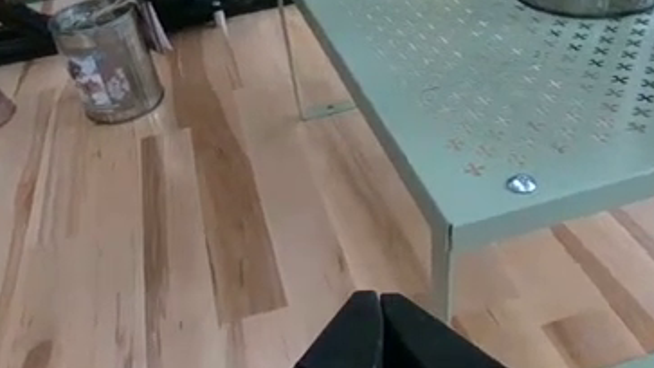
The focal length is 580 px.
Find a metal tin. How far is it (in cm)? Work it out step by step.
Pixel: (94, 26)
Endpoints: (89, 0), (129, 120)
Apparent size = sqrt((129 - 89)^2 + (120 - 0)^2) = 126 px
Physical size: about 10.9 cm
Distance from the camera = focal length * physical size / apparent size = 580 * 10.9 / 126 = 50.2 cm
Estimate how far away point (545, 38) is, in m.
0.265
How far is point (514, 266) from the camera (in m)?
0.363
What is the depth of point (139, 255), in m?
0.405
